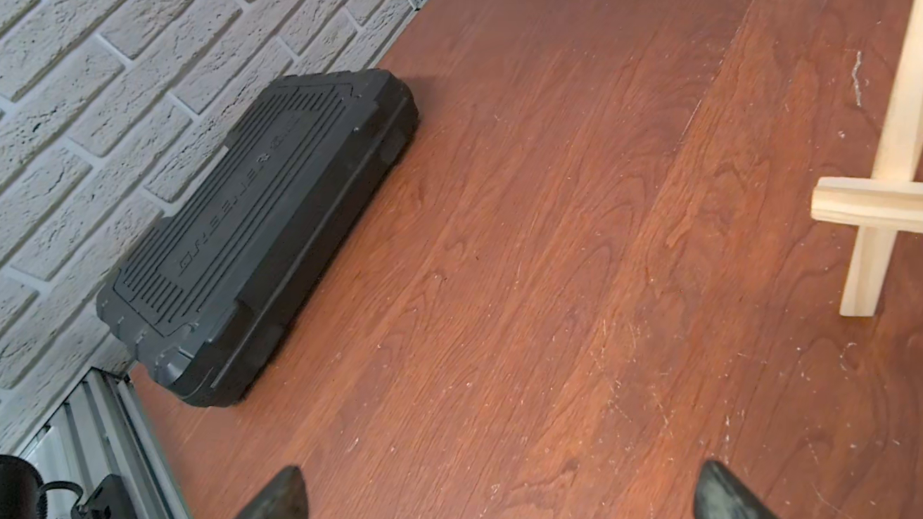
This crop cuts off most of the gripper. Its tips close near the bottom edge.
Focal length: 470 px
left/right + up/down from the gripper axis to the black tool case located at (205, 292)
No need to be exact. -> The alignment correction needed for the black tool case located at (205, 292) in the tool frame is 11 inches to the left and 6 inches down.
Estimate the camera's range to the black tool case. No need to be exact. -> Along the camera's viewing axis, the black tool case is 17 inches out.
